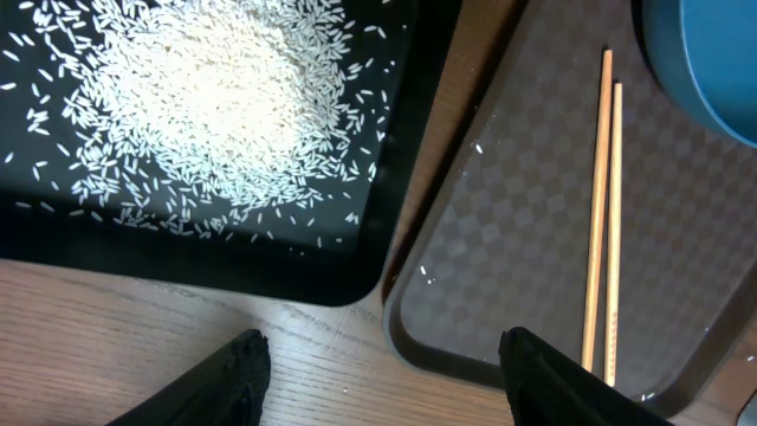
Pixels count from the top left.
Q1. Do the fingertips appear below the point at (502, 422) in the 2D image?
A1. no

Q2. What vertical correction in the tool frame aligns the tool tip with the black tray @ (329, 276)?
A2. 6.5 cm down

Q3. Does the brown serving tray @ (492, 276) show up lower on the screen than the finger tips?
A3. no

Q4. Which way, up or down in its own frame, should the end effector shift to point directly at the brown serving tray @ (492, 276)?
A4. down

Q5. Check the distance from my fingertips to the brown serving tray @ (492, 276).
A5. around 19.0 cm

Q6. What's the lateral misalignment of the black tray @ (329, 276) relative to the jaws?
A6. 3.1 cm left

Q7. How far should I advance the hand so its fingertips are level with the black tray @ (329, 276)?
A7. around 12.3 cm

